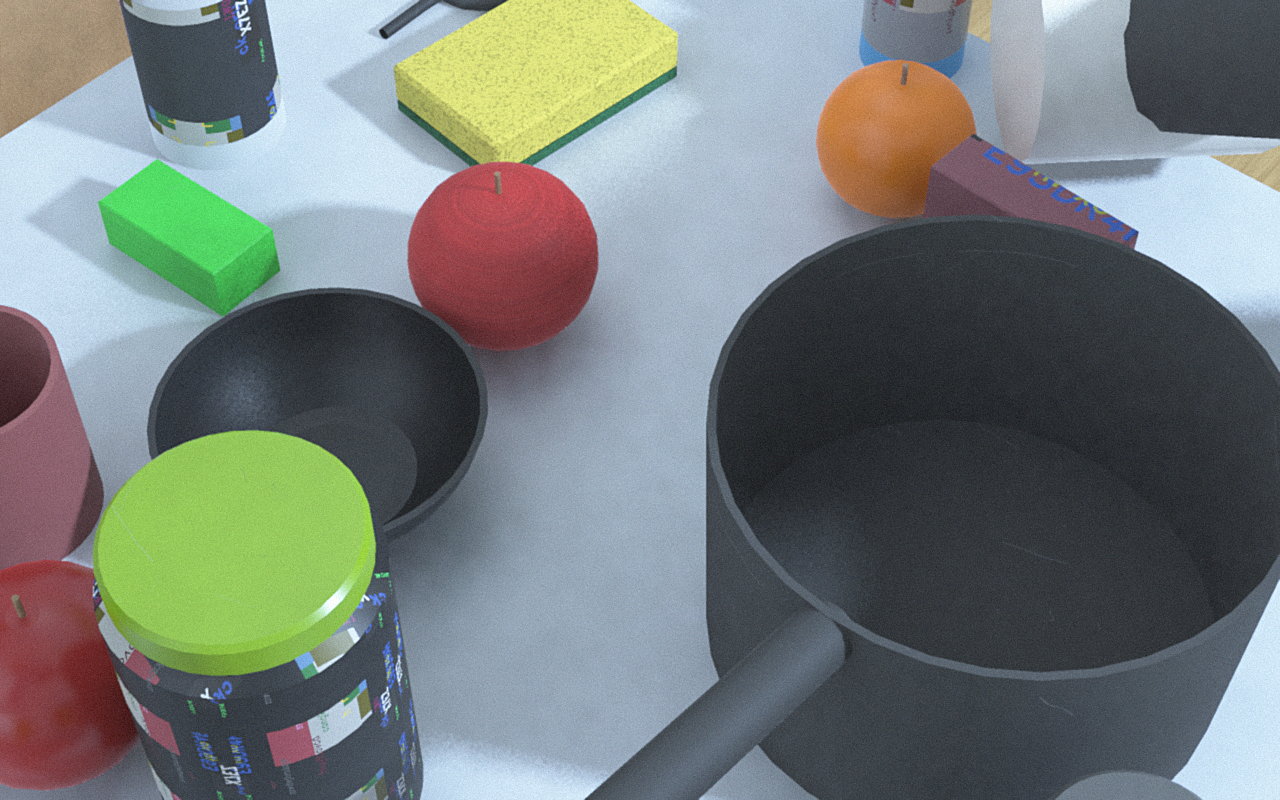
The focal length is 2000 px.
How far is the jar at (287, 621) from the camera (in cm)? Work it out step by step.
True size ≈ 8.6 cm
Edge pixels: (108, 650), (396, 604)
Size in the image = √((396 - 108)² + (650 - 604)²) = 292 px
Distance from the camera = focal length × true size / size in the image = 2000 × 8.6 / 292 = 58.9 cm
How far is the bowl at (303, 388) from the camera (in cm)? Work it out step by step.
True size ≈ 12.5 cm
Edge pixels: (185, 346), (476, 450)
Size in the image = √((476 - 185)² + (450 - 346)²) = 309 px
Distance from the camera = focal length × true size / size in the image = 2000 × 12.5 / 309 = 80.9 cm
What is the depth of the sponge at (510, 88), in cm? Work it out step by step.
True size ≈ 11.9 cm
Edge pixels: (430, 134), (646, 11)
Size in the image = √((646 - 430)² + (134 - 11)²) = 249 px
Distance from the camera = focal length × true size / size in the image = 2000 × 11.9 / 249 = 95.6 cm
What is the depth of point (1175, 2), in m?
0.786
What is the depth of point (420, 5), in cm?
98.2
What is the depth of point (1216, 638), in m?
0.619
